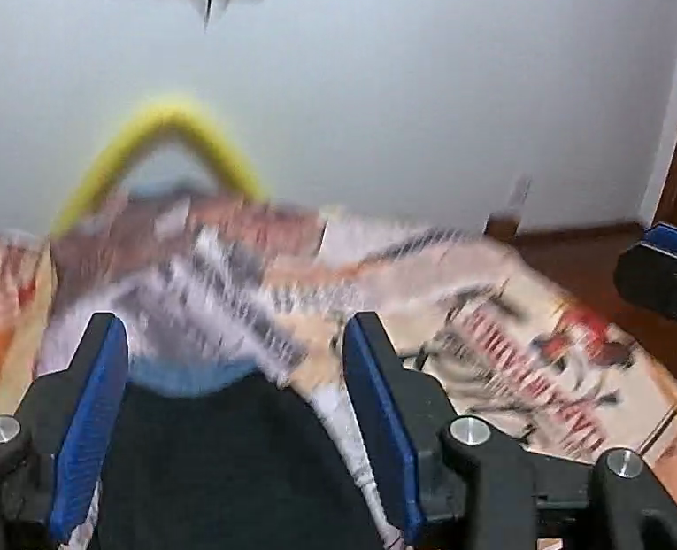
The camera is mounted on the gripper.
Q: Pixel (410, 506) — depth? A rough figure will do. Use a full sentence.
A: The camera is separated from pixel (410, 506) by 0.08 meters.
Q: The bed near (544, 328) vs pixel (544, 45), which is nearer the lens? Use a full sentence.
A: Checking the bed near (544, 328) against pixel (544, 45), the one with less depth is the bed near (544, 328).
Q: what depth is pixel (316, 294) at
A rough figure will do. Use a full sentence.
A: Pixel (316, 294) appears at a camera distance of 0.70 meters.
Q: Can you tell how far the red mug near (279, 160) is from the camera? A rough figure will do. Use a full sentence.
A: This image doesn't seem to have a red mug in it.
